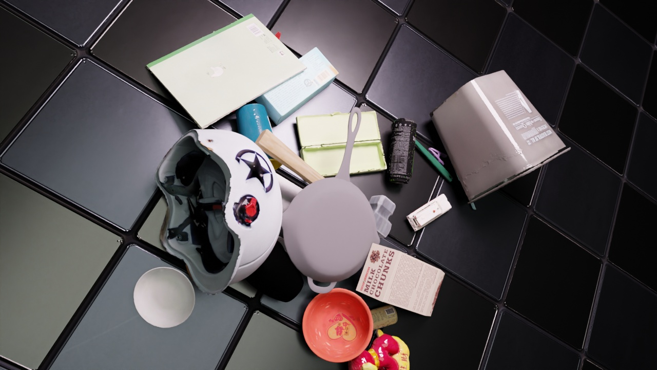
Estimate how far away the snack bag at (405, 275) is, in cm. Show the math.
Opposite edges: (363, 267), (438, 292)
Physical size across the view: about 15.7 cm
Apparent size = sqrt((438 - 363)^2 + (292 - 267)^2) = 79 px
Focal length: about 470 px
Distance from the camera = focal length * physical size / apparent size = 470 * 15.7 / 79 = 93.4 cm
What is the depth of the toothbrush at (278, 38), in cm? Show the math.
Opposite edges: (281, 32), (246, 104)
Physical size across the view: about 16.5 cm
Apparent size = sqrt((281 - 246)^2 + (104 - 32)^2) = 80 px
Distance from the camera = focal length * physical size / apparent size = 470 * 16.5 / 80 = 96.9 cm
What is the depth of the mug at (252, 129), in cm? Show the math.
Opposite edges: (258, 103), (275, 169)
Physical size across the view: about 13.1 cm
Apparent size = sqrt((275 - 258)^2 + (169 - 103)^2) = 68 px
Distance from the camera = focal length * physical size / apparent size = 470 * 13.1 / 68 = 90.5 cm
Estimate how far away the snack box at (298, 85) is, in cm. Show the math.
Opposite edges: (266, 112), (328, 61)
Physical size across the view: about 16.6 cm
Apparent size = sqrt((328 - 266)^2 + (112 - 61)^2) = 80 px
Distance from the camera = focal length * physical size / apparent size = 470 * 16.6 / 80 = 97.5 cm
